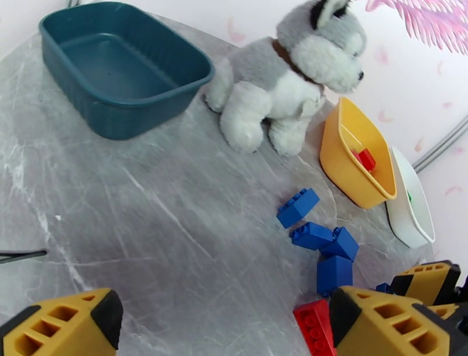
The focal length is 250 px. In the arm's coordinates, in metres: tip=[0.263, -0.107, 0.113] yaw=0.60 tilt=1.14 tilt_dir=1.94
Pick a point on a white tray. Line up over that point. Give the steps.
White tray: pixel (410, 219)
Where the gripper would land: (167, 315)
Error right in the image ~ 0.418 m
Error up in the image ~ 0.138 m
Image right, in the arm's axes = (cos(yaw), sin(yaw)) = (cos(0.60), sin(0.60)) = (0.825, 0.565)
Image up, in the arm's axes = (-sin(yaw), cos(yaw)) = (-0.565, 0.825)
Move = error right * image right + error up * image up = 0.418 * (0.825, 0.565) + 0.138 * (-0.565, 0.825) = (0.267, 0.350) m
New position = tip + move = (0.263, -0.107) + (0.267, 0.350) = (0.530, 0.243) m
Distance to move = sqrt(0.267**2 + 0.350**2) = 0.440 m
Lined up already (within 0.02 m)? 0.440 >= 0.02, so no
